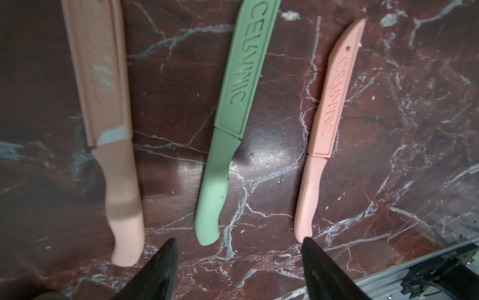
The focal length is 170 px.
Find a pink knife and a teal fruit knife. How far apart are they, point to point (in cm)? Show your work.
Pink knife: at (343, 54), depth: about 10.6 cm
Teal fruit knife: at (257, 15), depth: about 8.5 cm
Difference in the image plane: about 5.7 cm
Depth difference = 10.6 - 8.5 = 2.1 cm
Straight-line distance = sqrt(difference in the image plane^2 + depth difference^2) = sqrt(5.7^2 + 2.1^2) = 6.1 cm
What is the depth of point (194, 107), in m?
0.099
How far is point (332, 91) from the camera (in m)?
0.114
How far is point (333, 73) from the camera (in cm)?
10.9
